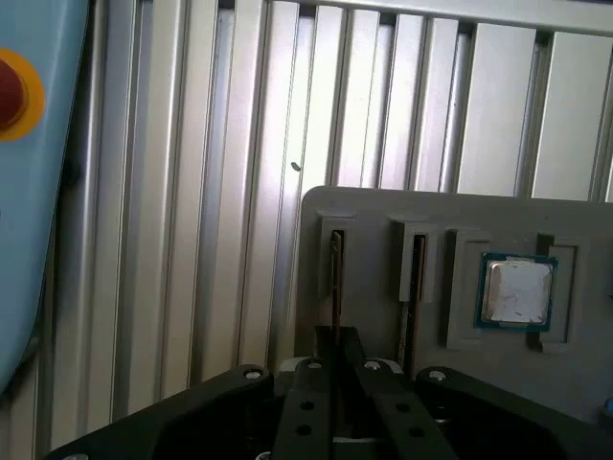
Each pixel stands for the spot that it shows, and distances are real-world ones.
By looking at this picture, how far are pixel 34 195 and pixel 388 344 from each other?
175 mm

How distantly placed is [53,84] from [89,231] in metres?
0.071

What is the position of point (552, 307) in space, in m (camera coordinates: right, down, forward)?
(0.118, 0.035, 0.181)

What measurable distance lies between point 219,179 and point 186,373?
0.337 ft

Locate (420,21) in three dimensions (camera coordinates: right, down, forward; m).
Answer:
(0.056, -0.105, 0.186)

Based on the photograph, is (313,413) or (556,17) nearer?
(313,413)

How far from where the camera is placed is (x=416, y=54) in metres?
0.187

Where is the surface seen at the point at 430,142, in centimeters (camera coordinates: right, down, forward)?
(6.2, -4.7, 19.1)

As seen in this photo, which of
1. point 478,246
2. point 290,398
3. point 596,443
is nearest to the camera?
point 596,443

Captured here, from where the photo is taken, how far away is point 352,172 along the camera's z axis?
0.191 m

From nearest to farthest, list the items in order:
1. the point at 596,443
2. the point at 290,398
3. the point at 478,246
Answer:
the point at 596,443 < the point at 290,398 < the point at 478,246

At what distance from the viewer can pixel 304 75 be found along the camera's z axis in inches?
7.43

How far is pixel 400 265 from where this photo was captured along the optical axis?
0.555 feet

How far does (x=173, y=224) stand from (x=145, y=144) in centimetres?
4.3

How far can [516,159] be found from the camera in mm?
192

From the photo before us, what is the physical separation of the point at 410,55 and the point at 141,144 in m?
0.142

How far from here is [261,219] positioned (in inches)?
7.59

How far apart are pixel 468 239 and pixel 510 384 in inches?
3.23

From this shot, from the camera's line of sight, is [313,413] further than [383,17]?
No

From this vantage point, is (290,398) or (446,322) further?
(446,322)

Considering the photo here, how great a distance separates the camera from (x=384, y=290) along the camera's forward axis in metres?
0.187

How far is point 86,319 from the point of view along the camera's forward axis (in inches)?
7.71

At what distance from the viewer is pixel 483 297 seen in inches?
7.06
